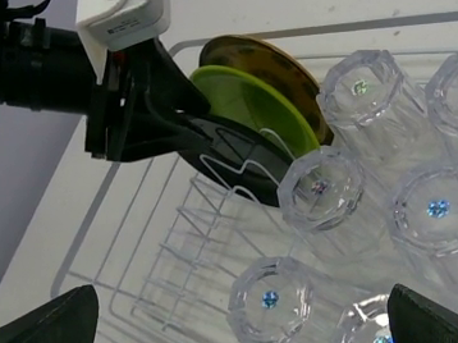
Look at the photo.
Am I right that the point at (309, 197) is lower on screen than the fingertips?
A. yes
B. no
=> B.
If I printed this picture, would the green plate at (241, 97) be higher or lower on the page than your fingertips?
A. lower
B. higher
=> B.
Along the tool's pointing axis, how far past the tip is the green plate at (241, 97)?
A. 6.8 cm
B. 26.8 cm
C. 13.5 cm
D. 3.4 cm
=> B.
